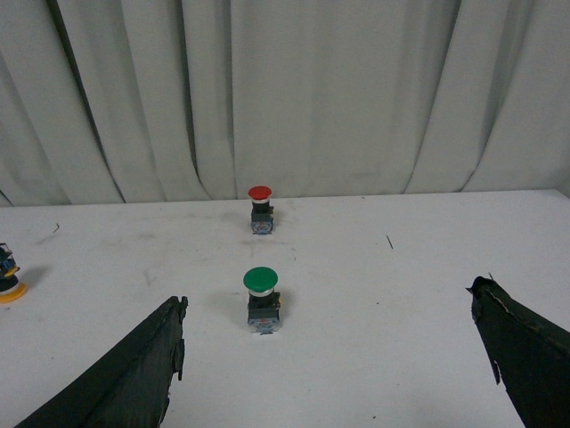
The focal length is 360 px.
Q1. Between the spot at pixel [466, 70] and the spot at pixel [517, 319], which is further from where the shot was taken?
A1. spot at pixel [466, 70]

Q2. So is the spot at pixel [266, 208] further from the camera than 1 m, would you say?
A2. no

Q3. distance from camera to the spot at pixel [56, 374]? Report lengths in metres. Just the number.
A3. 0.382

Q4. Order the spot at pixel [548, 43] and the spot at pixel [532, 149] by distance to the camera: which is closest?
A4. spot at pixel [548, 43]

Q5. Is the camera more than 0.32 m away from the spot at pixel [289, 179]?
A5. yes

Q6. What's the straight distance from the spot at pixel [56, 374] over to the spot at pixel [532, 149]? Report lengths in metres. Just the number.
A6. 0.809

